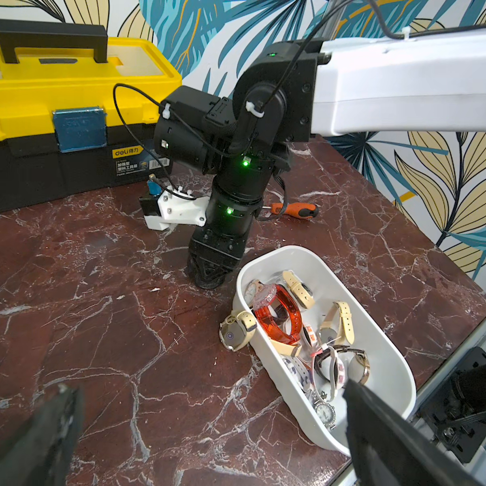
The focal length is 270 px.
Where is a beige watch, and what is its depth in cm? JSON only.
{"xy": [295, 286], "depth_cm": 40.0}
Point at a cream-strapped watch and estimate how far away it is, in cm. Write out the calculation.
Position in the image: (330, 336)
Opposite edges: (322, 322), (352, 323)
Size in the image = √((352 − 322)² + (323 − 322)²) = 30 px
Actual size ≈ 4.3 cm
Depth = focal length × actual size ÷ size in the image = 270 × 4.3 ÷ 30 = 38.7 cm
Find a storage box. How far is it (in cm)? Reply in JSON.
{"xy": [3, 108], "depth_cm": 32.1}
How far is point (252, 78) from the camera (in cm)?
21.5
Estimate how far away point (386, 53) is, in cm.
18.8
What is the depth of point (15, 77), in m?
0.33
